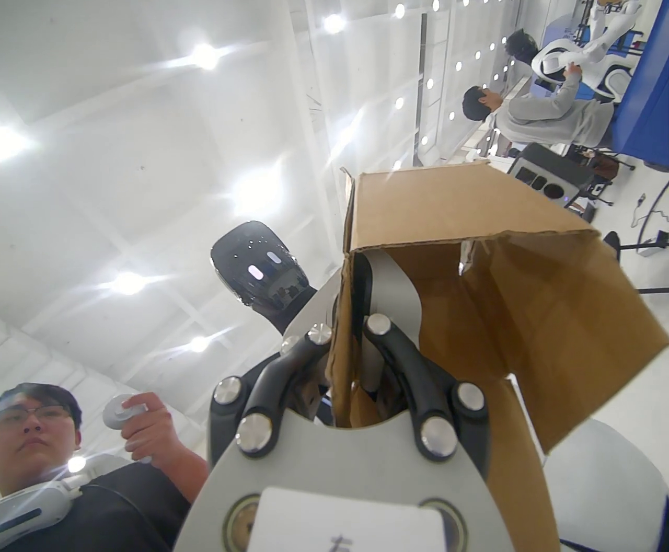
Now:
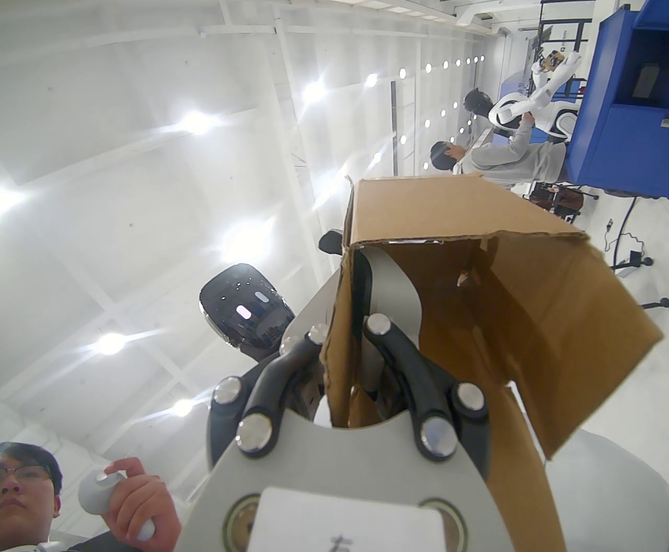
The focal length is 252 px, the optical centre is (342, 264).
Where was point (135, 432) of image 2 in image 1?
[154, 365]
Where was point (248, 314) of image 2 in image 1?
[259, 275]
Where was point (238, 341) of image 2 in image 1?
[249, 300]
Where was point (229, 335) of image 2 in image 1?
[240, 294]
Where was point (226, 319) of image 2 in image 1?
[237, 277]
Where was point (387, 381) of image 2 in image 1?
on the gripper
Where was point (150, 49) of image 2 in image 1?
out of view
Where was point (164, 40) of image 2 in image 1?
out of view
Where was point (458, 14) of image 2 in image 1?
out of view
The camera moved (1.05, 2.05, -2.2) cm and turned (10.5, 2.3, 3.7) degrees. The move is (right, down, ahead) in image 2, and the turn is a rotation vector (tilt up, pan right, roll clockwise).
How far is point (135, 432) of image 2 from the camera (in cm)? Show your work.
In image 1: (154, 365)
Lens distortion: too large to triangulate
Depth by eye ≈ 299.7 cm
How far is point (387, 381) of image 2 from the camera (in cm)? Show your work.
In image 1: it moves with the camera, so can't triangulate
Depth by eye ≈ 9.0 cm
